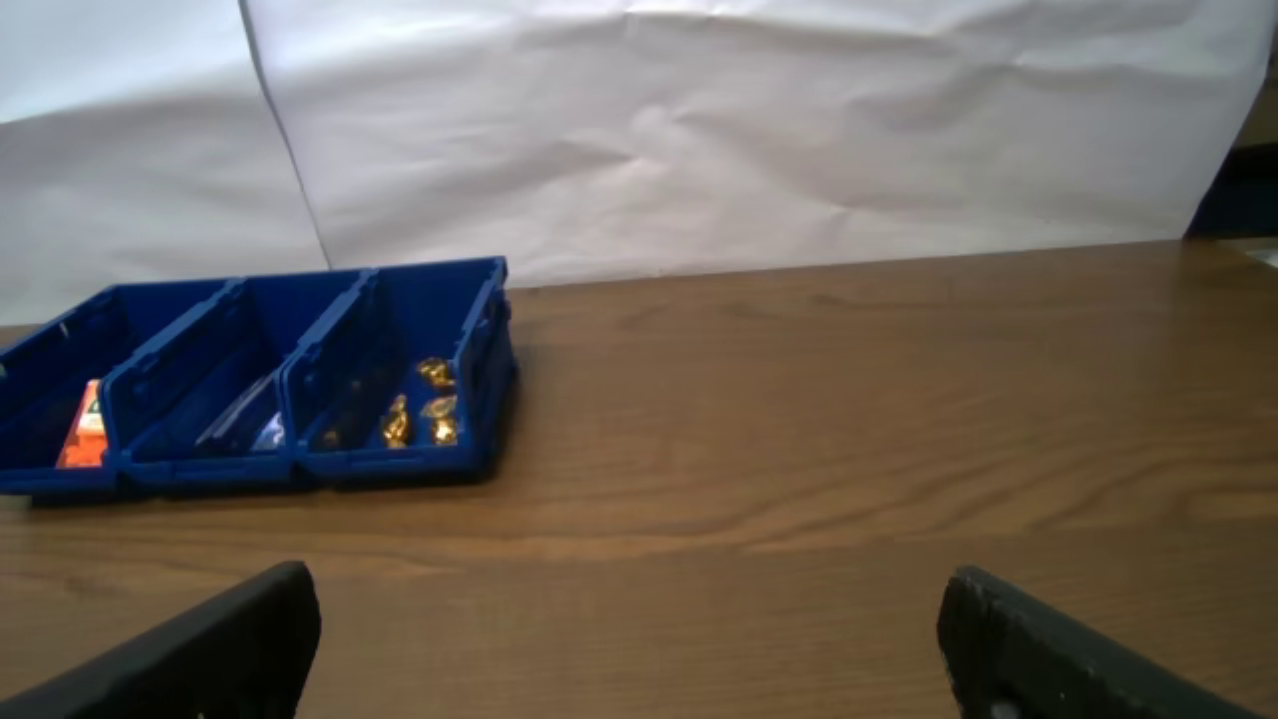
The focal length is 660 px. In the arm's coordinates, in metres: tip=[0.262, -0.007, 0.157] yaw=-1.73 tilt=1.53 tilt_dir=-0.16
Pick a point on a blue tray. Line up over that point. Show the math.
Blue tray: pixel (214, 352)
Spot straight below the gripper: below the picture
Error right in the picture ~ -0.296 m
Error up in the picture ~ 0.301 m
Picture right, in the arm's axes = (cos(yaw), sin(yaw)) = (cos(-1.73), sin(-1.73)) = (-0.159, -0.987)
Picture up, in the arm's axes = (-sin(yaw), cos(yaw)) = (0.987, -0.159)
Move = error right * picture right + error up * picture up = -0.296 * (-0.159, -0.987) + 0.301 * (0.987, -0.159) = (0.344, 0.244) m
Target = tip + move = (0.262, -0.007) + (0.344, 0.244) = (0.606, 0.237) m
Distance to move = sqrt(0.344**2 + 0.244**2) = 0.422 m
Lined up already (within 0.02 m)? 0.422 >= 0.02, so no
